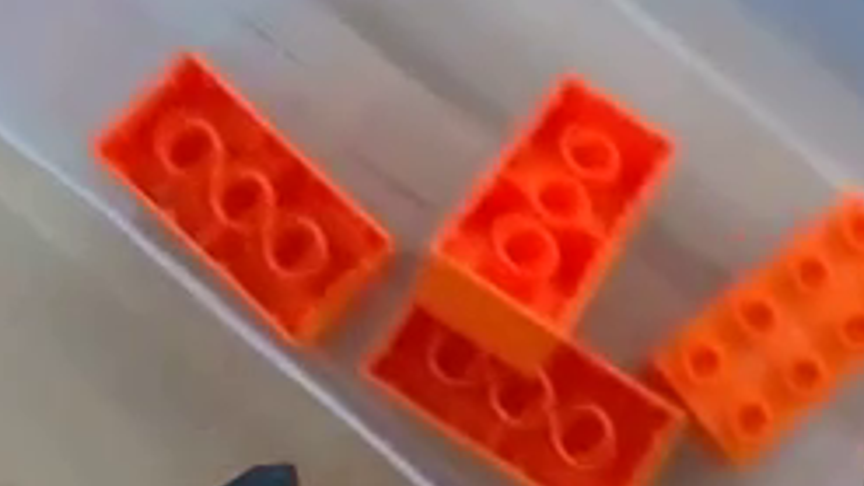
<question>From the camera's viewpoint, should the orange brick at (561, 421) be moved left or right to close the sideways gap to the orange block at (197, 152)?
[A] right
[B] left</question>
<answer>B</answer>
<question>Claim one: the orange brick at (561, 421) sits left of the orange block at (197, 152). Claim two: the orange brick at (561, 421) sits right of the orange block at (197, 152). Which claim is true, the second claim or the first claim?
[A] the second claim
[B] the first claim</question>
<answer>A</answer>
